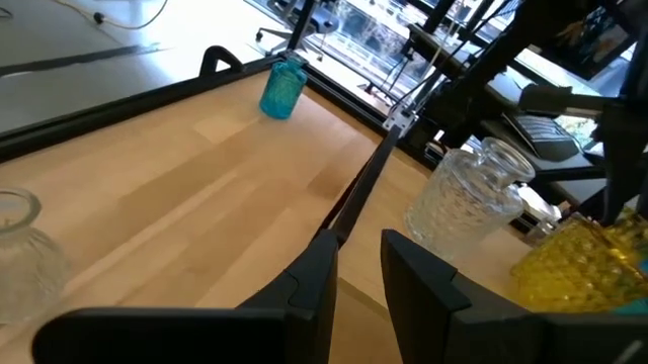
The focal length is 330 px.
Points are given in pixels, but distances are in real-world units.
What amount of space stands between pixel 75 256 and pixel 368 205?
26.9 cm

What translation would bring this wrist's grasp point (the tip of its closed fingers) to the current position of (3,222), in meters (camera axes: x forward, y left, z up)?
(0.084, 0.203, -0.003)

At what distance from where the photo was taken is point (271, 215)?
43.5cm

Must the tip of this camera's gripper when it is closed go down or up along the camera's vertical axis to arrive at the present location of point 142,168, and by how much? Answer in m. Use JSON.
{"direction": "up", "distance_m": 0.040}

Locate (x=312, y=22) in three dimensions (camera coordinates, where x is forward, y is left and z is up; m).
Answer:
(2.368, 0.107, 1.181)

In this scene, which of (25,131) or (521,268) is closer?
(521,268)

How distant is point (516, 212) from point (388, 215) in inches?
4.09

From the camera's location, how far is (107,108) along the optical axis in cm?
41.1

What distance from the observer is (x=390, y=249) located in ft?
0.301

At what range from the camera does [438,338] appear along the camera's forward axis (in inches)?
2.48

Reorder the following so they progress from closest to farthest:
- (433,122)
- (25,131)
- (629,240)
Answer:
(629,240)
(25,131)
(433,122)

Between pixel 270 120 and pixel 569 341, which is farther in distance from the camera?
pixel 270 120

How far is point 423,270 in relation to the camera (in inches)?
2.95

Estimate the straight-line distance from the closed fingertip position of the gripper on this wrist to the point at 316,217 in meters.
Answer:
0.362

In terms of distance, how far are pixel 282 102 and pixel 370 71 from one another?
2.865 m

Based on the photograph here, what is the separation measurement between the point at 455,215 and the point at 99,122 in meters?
0.421

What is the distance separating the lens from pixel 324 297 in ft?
0.214

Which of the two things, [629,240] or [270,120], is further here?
[270,120]

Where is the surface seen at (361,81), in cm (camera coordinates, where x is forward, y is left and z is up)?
(314.9, -33.6, 100.0)

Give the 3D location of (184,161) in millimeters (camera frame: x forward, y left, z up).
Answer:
(431, 188, 32)

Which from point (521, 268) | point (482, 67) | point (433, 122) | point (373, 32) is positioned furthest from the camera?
point (373, 32)

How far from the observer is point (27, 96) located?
1.403 m

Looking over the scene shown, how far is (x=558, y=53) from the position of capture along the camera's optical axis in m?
0.970

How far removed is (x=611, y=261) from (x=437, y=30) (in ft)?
3.478

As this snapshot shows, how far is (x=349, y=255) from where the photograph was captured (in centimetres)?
24.2

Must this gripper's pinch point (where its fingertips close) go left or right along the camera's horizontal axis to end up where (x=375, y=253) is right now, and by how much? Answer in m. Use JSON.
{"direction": "right", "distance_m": 0.027}

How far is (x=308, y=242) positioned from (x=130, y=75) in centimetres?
186.4
